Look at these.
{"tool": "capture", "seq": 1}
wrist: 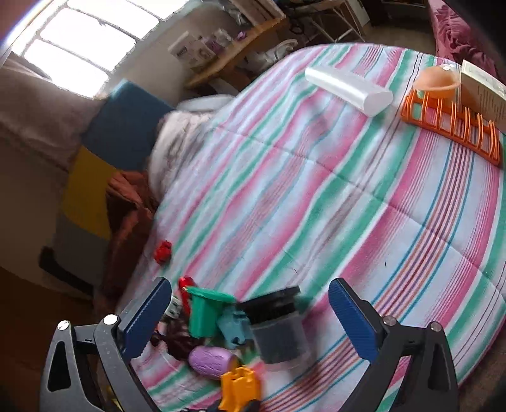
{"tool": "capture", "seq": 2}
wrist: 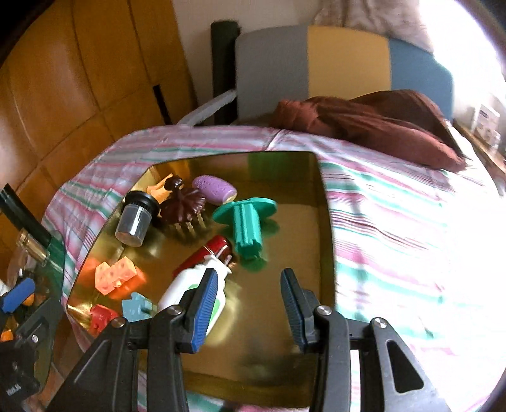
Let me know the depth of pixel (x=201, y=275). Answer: About 6.2 inches.
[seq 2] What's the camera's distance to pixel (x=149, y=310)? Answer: Pixel (x=149, y=310) sits about 7.0 inches away.
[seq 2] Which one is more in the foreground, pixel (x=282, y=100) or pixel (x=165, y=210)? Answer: Looks like pixel (x=165, y=210).
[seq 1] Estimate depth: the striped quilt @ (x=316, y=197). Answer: Roughly 7.7 inches from the viewpoint.
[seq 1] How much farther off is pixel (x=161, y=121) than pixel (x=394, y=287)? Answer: Looks like 23.6 inches.
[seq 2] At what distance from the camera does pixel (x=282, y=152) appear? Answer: Looks like 9.9 inches.
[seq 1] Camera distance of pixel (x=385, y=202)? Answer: 5.7 inches or so.
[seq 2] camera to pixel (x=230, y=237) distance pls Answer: Roughly 9.3 inches from the viewpoint.
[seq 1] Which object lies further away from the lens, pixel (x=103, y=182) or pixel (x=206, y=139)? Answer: Pixel (x=103, y=182) is further away.
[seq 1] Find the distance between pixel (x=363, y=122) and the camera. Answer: Close to 7.2 inches.
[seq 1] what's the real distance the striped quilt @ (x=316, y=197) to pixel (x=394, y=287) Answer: I get 4.7 inches.
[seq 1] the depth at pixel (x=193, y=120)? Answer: Depth: 18.9 inches.
